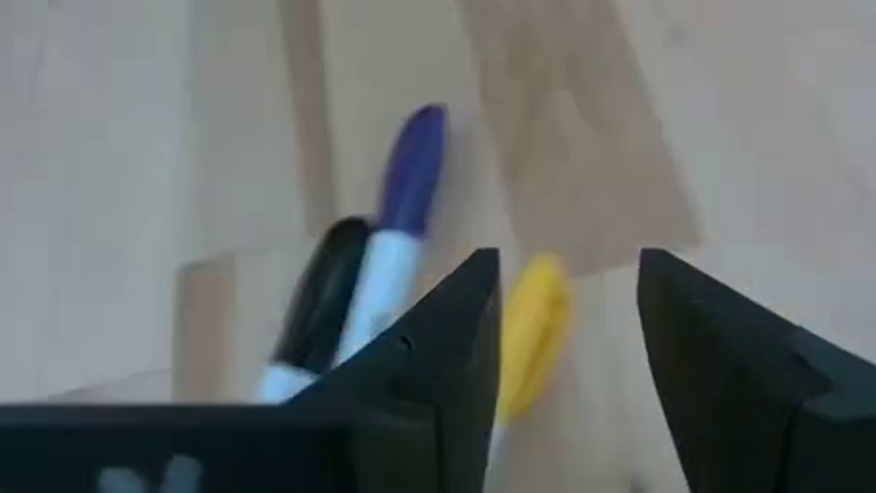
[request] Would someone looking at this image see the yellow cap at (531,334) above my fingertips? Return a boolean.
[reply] False.
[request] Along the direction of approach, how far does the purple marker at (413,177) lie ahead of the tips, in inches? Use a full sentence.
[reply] The gripper's remaining advance to be level with the purple marker at (413,177) is 2.0 in.
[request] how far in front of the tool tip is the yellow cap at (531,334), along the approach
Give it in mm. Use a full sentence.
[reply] Along where the gripper points, the separation between its tips and the yellow cap at (531,334) is 20 mm.
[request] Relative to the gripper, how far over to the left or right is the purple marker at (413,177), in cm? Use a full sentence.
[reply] Taken left-right from the claw, the purple marker at (413,177) is located 3.5 cm left.
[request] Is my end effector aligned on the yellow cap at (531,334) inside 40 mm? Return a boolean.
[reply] true
